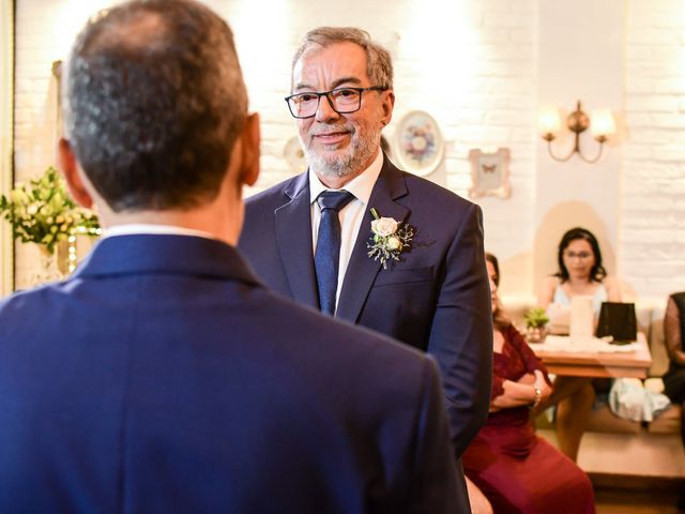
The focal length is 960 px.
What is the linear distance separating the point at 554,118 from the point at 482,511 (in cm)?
403

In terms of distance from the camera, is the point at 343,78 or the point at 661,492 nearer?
the point at 343,78

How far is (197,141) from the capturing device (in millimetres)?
811

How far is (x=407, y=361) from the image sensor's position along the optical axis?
828 mm

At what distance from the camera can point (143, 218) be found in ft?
2.73

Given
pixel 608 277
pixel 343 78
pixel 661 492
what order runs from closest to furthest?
pixel 343 78 → pixel 661 492 → pixel 608 277

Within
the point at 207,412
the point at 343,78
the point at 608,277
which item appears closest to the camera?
the point at 207,412

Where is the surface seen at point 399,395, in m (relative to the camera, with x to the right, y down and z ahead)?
(0.05, 0.12, 0.82)

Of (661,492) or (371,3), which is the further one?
(371,3)

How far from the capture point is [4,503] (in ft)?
2.68

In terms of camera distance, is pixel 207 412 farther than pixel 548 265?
No

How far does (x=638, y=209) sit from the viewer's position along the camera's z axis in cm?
659

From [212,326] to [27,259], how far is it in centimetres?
696

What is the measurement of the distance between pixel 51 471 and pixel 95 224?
205 inches

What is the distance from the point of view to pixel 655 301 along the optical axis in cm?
640

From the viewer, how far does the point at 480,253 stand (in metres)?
1.93

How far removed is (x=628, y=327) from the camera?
535 centimetres

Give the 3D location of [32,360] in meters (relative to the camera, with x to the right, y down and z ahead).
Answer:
(-0.26, 0.09, 0.81)

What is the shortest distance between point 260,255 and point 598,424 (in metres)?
3.85

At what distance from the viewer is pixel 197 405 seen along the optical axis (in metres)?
0.78

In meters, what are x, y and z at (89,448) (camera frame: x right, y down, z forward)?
(-0.21, 0.16, 0.79)

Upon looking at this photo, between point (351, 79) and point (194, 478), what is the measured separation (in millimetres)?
1319

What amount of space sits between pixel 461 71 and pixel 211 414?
6198mm
